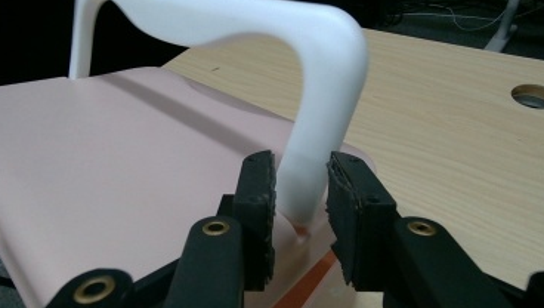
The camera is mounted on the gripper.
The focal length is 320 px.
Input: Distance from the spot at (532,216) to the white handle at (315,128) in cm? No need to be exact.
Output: 30 cm or so.
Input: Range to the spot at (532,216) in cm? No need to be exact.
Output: 29 cm, roughly.
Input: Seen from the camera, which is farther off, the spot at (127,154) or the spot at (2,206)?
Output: The spot at (127,154) is farther.
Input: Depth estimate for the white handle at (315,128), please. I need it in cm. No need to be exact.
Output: Somewhere near 9 cm.
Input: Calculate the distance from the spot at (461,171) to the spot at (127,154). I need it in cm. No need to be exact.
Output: 32 cm or so.
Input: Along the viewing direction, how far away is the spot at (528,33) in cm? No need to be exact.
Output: Approximately 152 cm.
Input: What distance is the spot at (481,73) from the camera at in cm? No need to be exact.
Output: Close to 43 cm.
